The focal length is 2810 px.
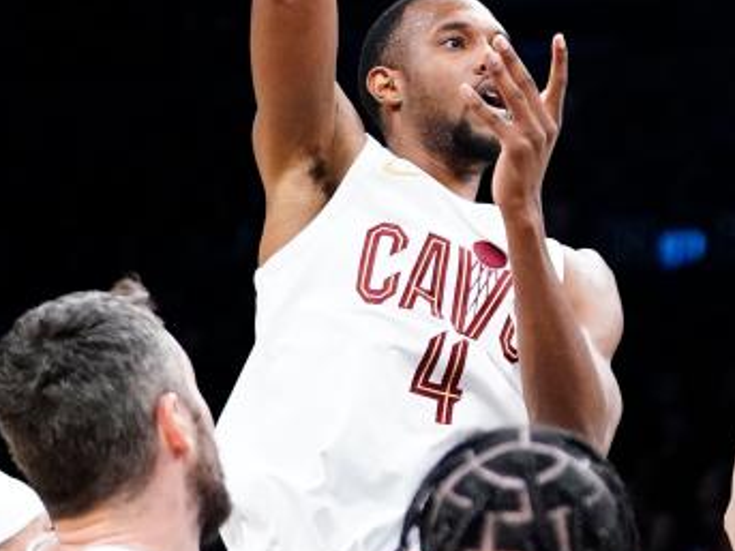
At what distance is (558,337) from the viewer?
14.1ft

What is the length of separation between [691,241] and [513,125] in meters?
12.4

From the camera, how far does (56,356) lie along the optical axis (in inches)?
129

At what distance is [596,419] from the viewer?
14.3 ft

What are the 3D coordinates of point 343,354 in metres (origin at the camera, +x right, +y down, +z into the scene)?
(-0.04, 0.13, 4.50)

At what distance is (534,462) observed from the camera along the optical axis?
9.18 ft

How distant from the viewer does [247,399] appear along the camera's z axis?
4.55 metres

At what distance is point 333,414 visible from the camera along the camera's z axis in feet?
14.6

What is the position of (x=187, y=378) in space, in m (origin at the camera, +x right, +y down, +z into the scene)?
(-0.21, 0.12, 3.34)

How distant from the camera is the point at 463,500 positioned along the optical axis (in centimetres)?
277

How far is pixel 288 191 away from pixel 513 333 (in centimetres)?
43

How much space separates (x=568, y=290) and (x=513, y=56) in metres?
0.62

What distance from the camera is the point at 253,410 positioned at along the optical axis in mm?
4527

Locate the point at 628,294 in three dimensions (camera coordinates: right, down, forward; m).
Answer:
(1.53, 0.11, 16.41)

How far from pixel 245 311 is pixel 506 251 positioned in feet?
40.9

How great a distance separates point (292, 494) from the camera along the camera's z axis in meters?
4.44
